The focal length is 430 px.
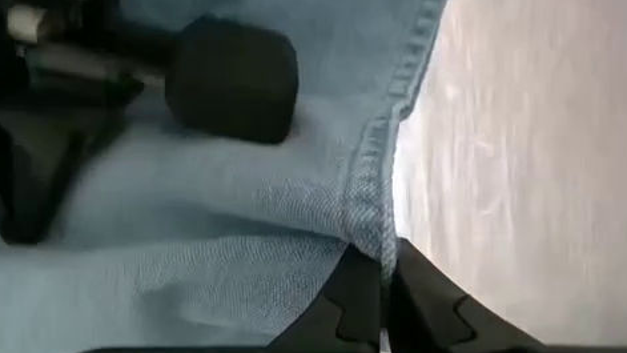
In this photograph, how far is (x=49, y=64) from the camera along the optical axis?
0.485ft

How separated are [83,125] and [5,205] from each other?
0.049 m

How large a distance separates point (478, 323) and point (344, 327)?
2.1 cm

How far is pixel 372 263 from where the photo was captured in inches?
3.46

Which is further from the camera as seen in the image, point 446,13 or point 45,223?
point 446,13

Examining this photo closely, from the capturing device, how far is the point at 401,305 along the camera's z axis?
8.0 centimetres

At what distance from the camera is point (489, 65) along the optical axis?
27.1cm

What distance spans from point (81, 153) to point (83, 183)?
0.82 inches

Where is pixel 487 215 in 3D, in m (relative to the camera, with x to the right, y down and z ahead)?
(0.105, 0.023, 0.255)

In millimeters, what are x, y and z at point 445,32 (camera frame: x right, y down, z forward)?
(84, -92, 272)

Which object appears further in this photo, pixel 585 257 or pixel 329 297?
pixel 585 257

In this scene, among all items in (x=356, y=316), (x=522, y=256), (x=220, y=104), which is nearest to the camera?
(x=356, y=316)

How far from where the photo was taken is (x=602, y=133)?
27.0 centimetres

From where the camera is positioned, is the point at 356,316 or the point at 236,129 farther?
the point at 236,129

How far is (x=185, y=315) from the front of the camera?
16.6 centimetres

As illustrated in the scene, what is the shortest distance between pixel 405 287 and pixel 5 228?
178mm

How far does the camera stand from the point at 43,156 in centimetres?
16.5

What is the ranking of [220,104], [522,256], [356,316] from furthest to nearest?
[522,256], [220,104], [356,316]

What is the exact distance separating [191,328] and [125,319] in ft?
0.094

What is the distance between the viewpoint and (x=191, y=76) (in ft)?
0.452

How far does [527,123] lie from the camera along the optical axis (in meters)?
0.267

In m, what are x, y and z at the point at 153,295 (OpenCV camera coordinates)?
(-0.062, 0.047, 0.171)

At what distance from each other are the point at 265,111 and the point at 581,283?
227mm
